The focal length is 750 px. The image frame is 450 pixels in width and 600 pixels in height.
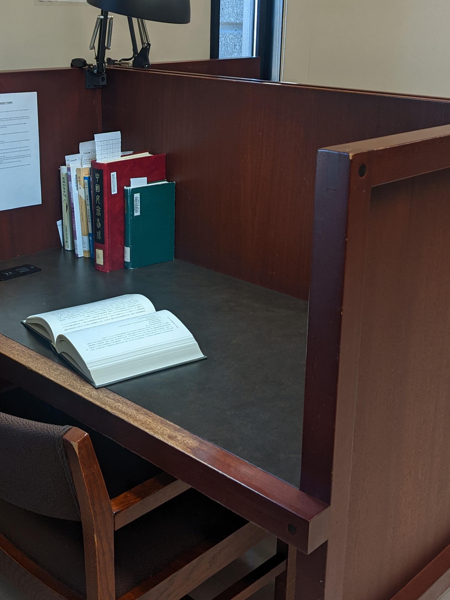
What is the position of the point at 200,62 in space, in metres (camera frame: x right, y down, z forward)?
(-0.07, -0.70, 2.16)

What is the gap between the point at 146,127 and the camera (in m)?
1.77

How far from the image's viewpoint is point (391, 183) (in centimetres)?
85

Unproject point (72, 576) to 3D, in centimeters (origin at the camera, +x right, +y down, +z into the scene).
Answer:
(-23, 42, 117)

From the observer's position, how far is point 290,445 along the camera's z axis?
1041 mm

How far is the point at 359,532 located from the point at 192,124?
3.18 feet

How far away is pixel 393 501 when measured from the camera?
1.11 m

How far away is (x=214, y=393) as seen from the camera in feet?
3.86

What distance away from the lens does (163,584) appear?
118 centimetres

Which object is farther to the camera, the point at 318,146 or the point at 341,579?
the point at 318,146

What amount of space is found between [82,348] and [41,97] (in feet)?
2.56

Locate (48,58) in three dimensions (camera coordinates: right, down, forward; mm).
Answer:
(-534, -732, 2215)

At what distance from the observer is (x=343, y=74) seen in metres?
3.25

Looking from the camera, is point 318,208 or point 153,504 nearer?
point 318,208

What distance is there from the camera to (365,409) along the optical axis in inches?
37.6

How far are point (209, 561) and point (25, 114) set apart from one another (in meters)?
1.06

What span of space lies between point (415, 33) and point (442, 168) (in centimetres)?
235

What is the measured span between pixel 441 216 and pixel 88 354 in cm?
58

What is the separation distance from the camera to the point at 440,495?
1.22 m

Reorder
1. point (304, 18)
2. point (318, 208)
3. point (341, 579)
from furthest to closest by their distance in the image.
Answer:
point (304, 18) → point (341, 579) → point (318, 208)

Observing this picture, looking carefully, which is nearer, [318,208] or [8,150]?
[318,208]

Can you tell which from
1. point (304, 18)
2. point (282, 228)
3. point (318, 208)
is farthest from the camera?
point (304, 18)

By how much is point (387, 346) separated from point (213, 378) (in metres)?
0.35
